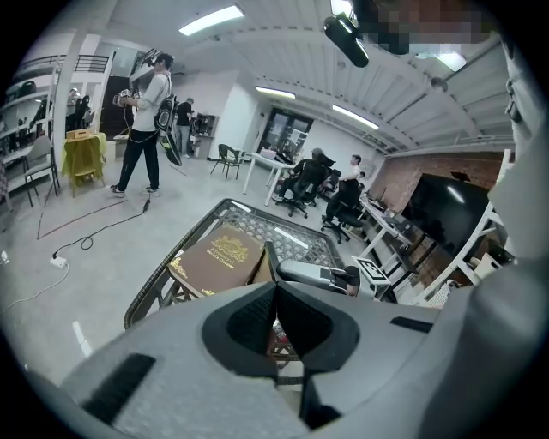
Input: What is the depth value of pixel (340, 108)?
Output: It's about 89.1 in away.
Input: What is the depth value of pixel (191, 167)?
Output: It's about 100.4 in away.
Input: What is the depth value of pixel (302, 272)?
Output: It's about 6.9 in away.
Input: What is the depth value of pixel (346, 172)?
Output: It's about 163.1 in away.
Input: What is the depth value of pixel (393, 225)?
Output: It's about 61.5 in away.
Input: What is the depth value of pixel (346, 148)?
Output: It's about 152.6 in away.
